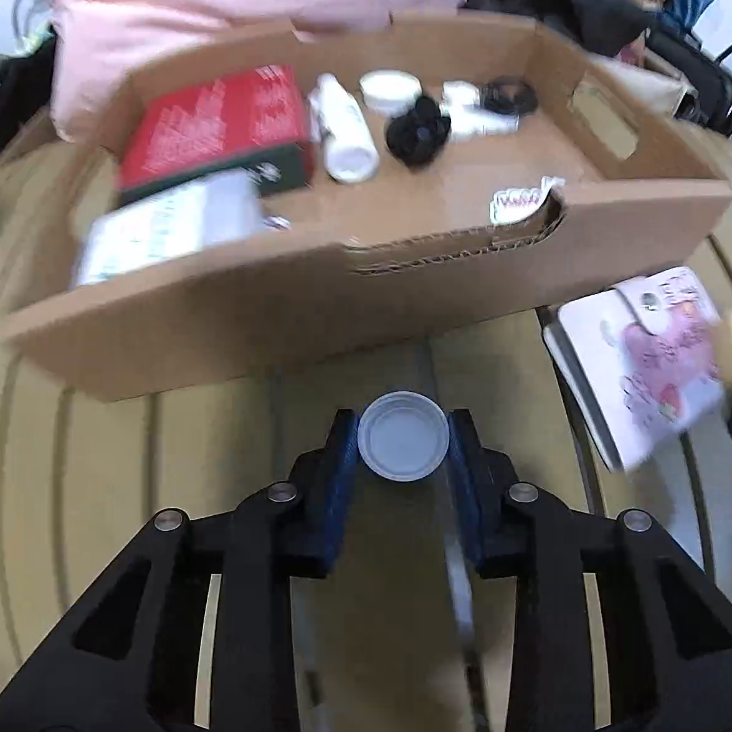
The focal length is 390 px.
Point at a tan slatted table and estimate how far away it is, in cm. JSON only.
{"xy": [93, 486], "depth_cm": 11.2}
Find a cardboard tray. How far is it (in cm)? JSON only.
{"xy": [341, 305], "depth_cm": 11.8}
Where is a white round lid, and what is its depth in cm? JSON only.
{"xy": [402, 446], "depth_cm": 10.8}
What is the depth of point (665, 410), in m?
0.129
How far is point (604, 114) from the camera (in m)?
0.195
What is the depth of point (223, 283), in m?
0.092
